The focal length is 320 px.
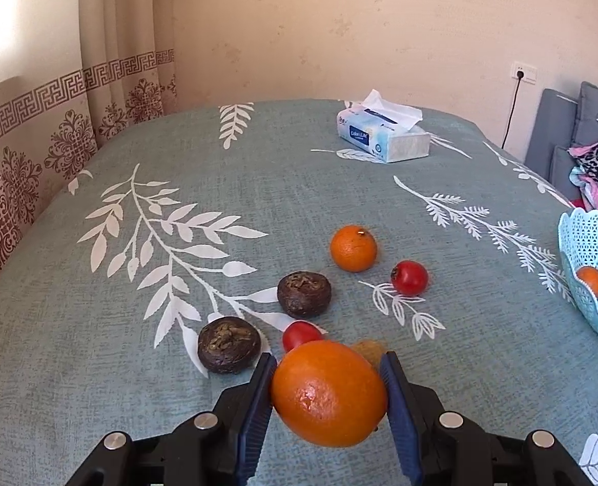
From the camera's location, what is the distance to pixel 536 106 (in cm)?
119.5

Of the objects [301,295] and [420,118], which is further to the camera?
[420,118]

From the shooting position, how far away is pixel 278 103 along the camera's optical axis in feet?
1.871

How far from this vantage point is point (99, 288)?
242 mm

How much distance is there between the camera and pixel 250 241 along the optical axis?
0.294m

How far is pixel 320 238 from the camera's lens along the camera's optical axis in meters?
0.299

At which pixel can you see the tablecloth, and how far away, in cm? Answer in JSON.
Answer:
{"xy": [76, 393], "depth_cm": 16.2}

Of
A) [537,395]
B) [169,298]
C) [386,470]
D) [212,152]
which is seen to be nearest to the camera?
[386,470]

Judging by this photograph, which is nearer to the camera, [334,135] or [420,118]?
[420,118]

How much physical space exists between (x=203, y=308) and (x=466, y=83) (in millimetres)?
1443

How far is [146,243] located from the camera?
0.962 ft

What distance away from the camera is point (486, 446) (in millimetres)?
52

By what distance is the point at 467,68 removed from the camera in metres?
1.097

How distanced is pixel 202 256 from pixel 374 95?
0.389 meters

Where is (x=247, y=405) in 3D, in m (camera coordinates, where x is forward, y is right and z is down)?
(0.080, -0.015, 0.045)

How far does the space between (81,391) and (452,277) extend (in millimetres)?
315

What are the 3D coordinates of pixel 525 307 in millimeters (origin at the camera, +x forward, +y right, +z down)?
(224, 201, 53)

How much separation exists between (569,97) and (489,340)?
1.746 m
